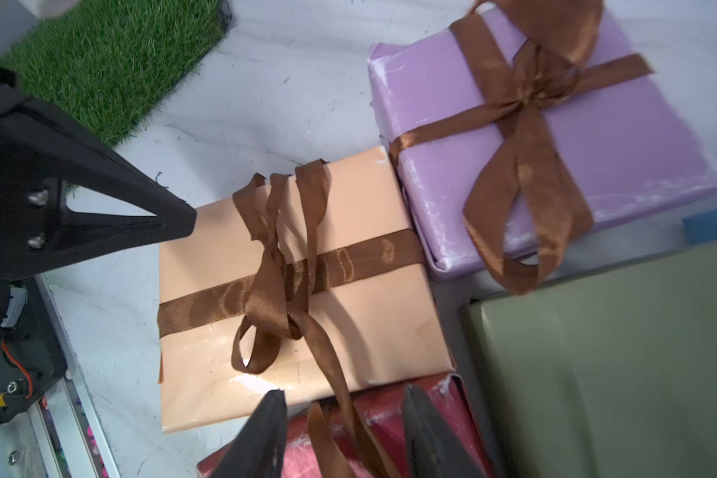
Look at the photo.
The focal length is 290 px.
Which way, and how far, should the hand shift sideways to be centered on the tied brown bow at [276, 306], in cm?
Just about 3.3 cm left.

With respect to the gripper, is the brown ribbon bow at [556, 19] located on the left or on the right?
For the brown ribbon bow at [556, 19], it's right.

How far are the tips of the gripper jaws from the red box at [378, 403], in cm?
The gap is 5.1 cm.

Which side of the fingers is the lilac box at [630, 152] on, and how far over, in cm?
Should be 13.9 cm right.

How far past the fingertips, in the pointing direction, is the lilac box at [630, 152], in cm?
Around 8.0 cm forward.

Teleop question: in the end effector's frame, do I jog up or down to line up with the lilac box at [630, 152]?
Go up.

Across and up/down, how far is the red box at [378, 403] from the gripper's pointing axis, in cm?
Go 1.7 cm right and 3.9 cm down.

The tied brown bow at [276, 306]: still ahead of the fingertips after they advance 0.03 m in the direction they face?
Yes

